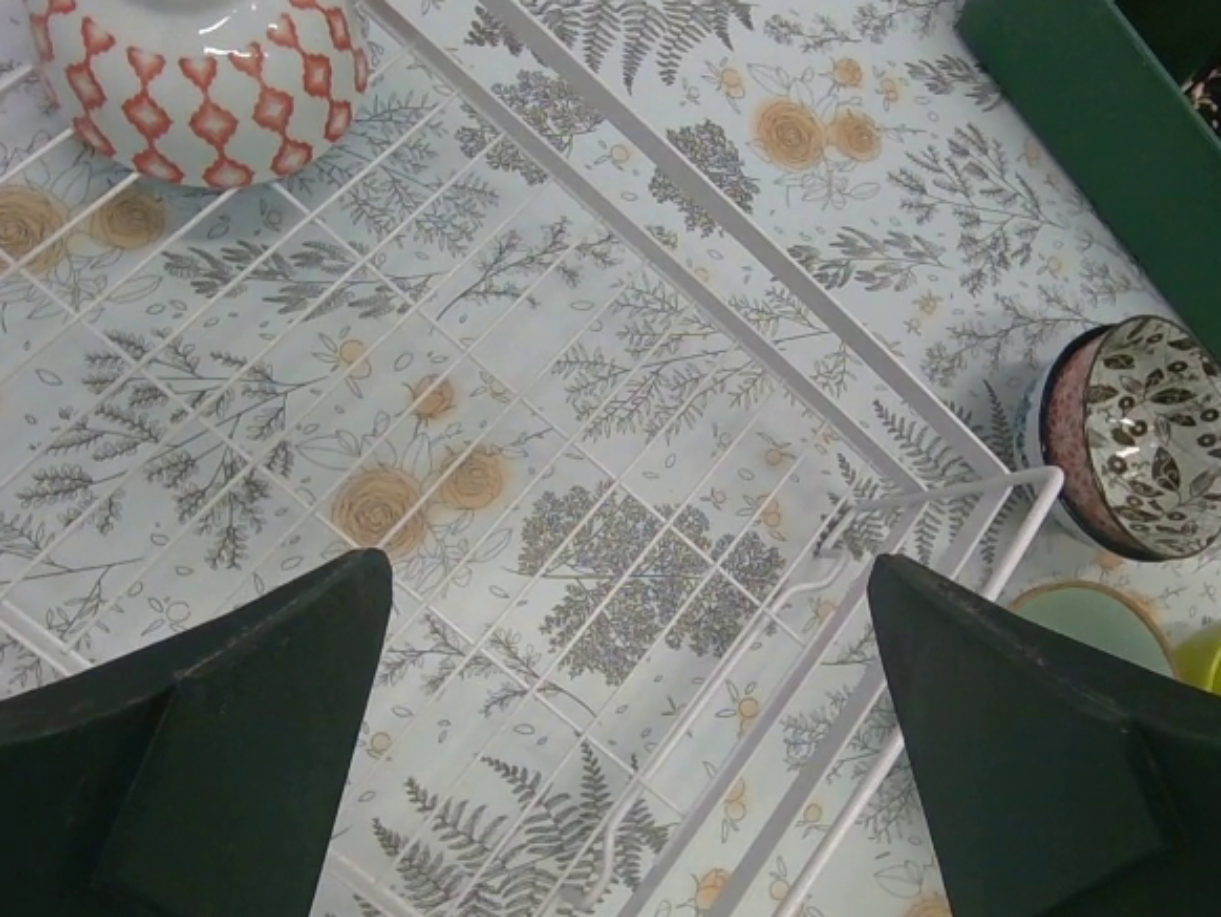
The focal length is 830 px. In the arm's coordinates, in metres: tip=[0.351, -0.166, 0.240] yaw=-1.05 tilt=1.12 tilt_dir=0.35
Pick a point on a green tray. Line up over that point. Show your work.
Green tray: pixel (1094, 66)
Where the gripper would land: (472, 616)
Error right in the image ≈ 0.301 m
Error up in the image ≈ 0.286 m
Image right, in the arm's axes = (cos(yaw), sin(yaw)) = (cos(-1.05), sin(-1.05)) = (0.498, -0.867)
Image up, in the arm's axes = (-sin(yaw), cos(yaw)) = (0.867, 0.498)
Move = error right × image right + error up × image up = 0.301 × (0.498, -0.867) + 0.286 × (0.867, 0.498) = (0.398, -0.119) m
Goal = tip + move = (0.351, -0.166) + (0.398, -0.119) = (0.749, -0.285) m
Length of the move = √(0.398² + (-0.119)²) = 0.415 m
Already lined up (within 0.02 m)? 0.415 ≥ 0.02, so no
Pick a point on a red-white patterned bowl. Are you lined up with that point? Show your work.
Red-white patterned bowl: pixel (217, 76)
Where the gripper would land: (472, 616)
Error right in the image ≈ -0.104 m
Error up in the image ≈ 0.171 m
Image right, in the arm's axes = (cos(yaw), sin(yaw)) = (cos(-1.05), sin(-1.05)) = (0.498, -0.867)
Image up, in the arm's axes = (-sin(yaw), cos(yaw)) = (0.867, 0.498)
Move = error right × image right + error up × image up = -0.104 × (0.498, -0.867) + 0.171 × (0.867, 0.498) = (0.096, 0.175) m
Goal = tip + move = (0.351, -0.166) + (0.096, 0.175) = (0.447, 0.009) m
Length of the move = √(0.096² + 0.175²) = 0.200 m
Lined up (within 0.02 m)? 0.200 ≥ 0.02, so no
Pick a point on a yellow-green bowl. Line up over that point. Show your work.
Yellow-green bowl: pixel (1201, 653)
Where the gripper would land: (472, 616)
Error right in the image ≈ 0.346 m
Error up in the image ≈ -0.016 m
Image right, in the arm's axes = (cos(yaw), sin(yaw)) = (cos(-1.05), sin(-1.05)) = (0.498, -0.867)
Image up, in the arm's axes = (-sin(yaw), cos(yaw)) = (0.867, 0.498)
Move = error right × image right + error up × image up = 0.346 × (0.498, -0.867) + (-0.016) × (0.867, 0.498) = (0.158, -0.308) m
Goal = tip + move = (0.351, -0.166) + (0.158, -0.308) = (0.509, -0.474) m
Length of the move = √(0.158² + (-0.308)²) = 0.346 m
Already lined up (within 0.02 m)? 0.346 ≥ 0.02, so no
